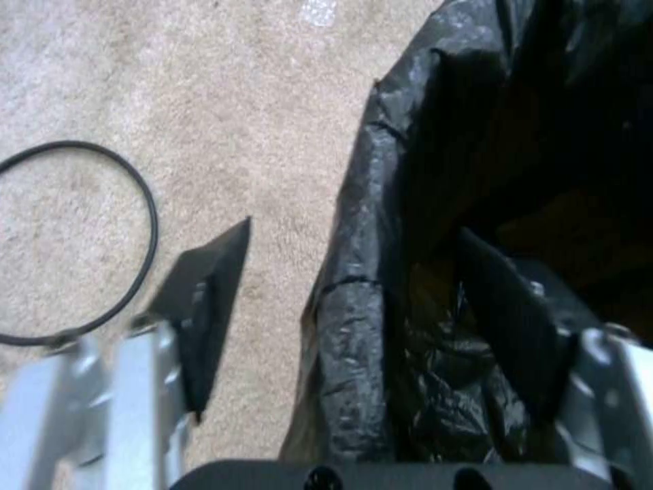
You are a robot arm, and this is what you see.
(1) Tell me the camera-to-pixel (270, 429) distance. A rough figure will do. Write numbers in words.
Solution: Thirty-five centimetres
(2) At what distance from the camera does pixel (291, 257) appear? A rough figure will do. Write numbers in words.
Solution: Thirty-nine centimetres
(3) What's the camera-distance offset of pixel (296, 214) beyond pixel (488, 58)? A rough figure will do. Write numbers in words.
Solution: Twenty-seven centimetres
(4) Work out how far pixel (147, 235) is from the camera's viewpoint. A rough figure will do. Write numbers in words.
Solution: Thirty-seven centimetres
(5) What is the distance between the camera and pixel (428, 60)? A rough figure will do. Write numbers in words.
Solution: Thirteen centimetres
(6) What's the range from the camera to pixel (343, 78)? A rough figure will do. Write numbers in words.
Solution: Forty-seven centimetres
